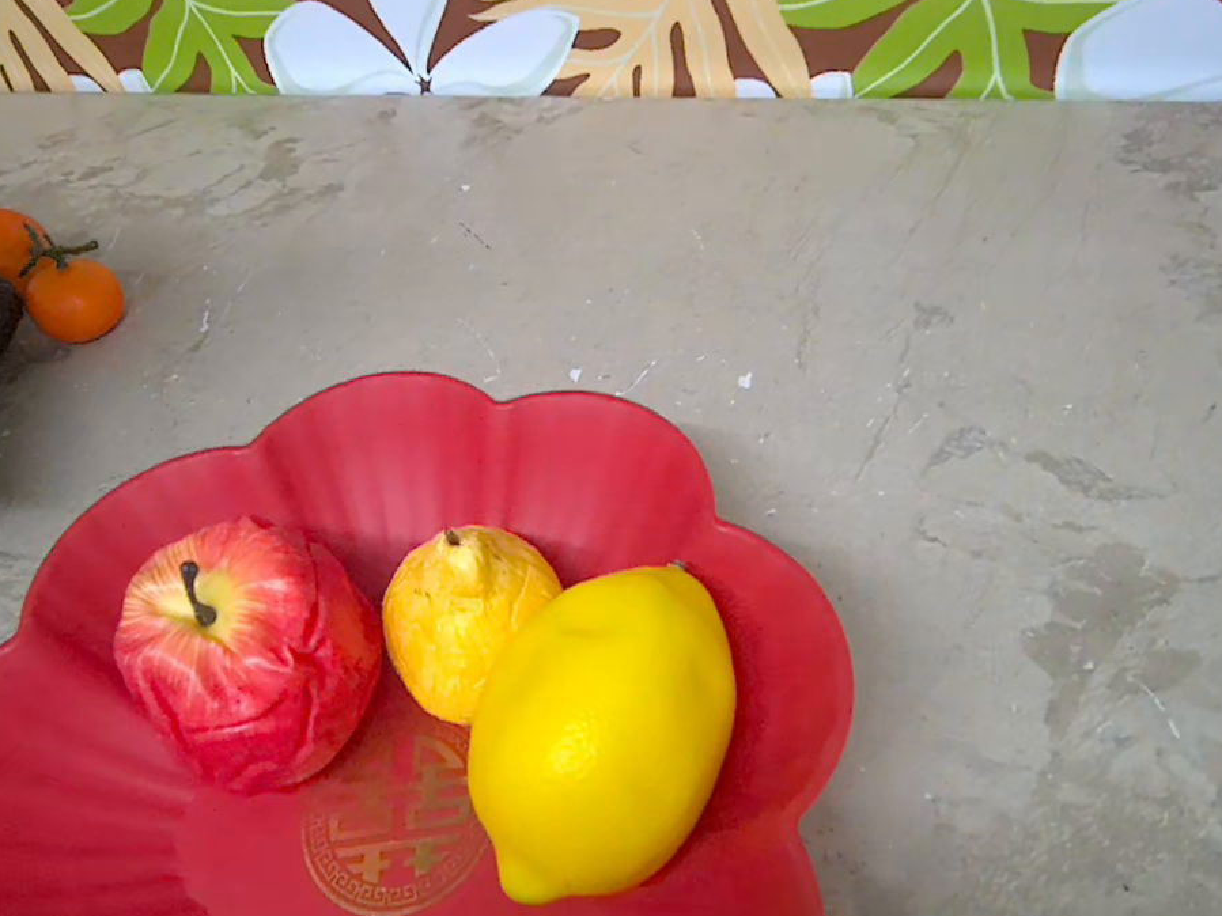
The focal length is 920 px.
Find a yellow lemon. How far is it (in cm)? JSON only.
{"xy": [600, 729], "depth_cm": 21.6}
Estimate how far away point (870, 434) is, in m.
0.350
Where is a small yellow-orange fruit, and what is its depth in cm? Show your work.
Position in the image: (464, 617)
Edge pixels: (405, 686), (512, 532)
Apparent span = sqrt((512 - 405)^2 + (686 - 532)^2) = 188 px
Actual span ≈ 5.3 cm
Distance = focal length * actual span / apparent span = 920 * 5.3 / 188 = 25.9 cm
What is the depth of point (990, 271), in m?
0.402
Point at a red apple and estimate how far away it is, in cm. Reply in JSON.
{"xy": [246, 674], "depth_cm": 24.0}
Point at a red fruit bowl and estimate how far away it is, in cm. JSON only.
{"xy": [46, 837], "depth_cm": 26.0}
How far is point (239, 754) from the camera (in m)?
0.249
